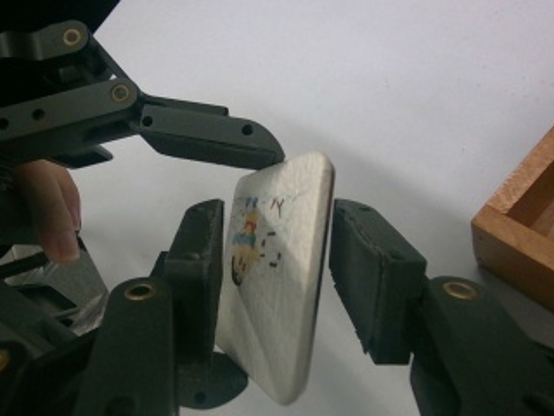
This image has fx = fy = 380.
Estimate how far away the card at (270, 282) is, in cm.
8.5
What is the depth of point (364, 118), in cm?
21.7
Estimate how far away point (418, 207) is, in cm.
18.2
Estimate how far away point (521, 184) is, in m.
0.116
